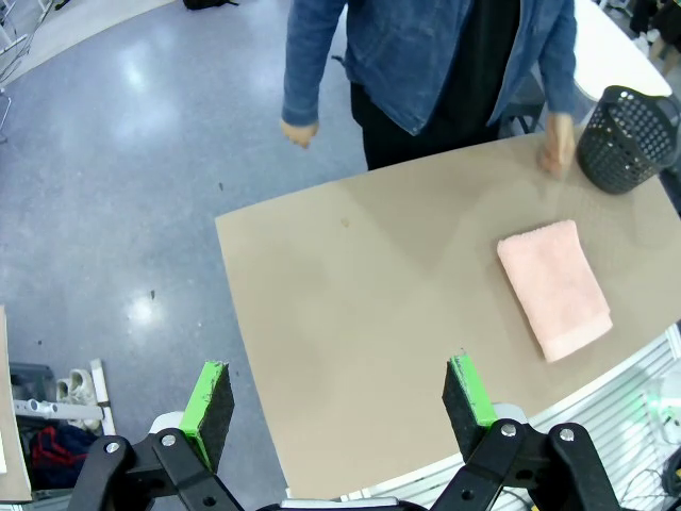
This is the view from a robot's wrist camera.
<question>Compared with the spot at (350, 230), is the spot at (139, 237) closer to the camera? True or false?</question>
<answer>false</answer>
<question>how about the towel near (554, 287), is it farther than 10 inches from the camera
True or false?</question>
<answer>true</answer>
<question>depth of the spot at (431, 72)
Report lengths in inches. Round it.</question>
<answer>25</answer>
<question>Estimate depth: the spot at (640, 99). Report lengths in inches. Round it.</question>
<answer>28</answer>
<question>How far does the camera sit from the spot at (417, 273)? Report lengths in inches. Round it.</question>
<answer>29</answer>
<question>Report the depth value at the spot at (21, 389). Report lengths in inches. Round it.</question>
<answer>54</answer>
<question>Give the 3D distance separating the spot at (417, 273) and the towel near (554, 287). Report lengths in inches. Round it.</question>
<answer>11</answer>
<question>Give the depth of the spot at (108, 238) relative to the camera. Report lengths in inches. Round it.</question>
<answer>68</answer>
